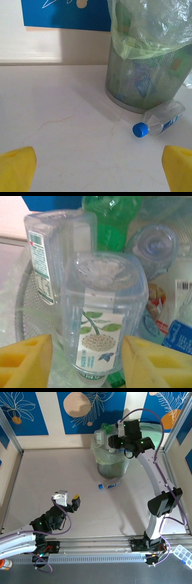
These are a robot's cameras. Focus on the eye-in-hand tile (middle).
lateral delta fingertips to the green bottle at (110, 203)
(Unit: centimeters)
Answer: Approximately 2.3 centimeters right.
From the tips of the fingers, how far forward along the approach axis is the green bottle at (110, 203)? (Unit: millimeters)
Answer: Around 122 millimeters forward.
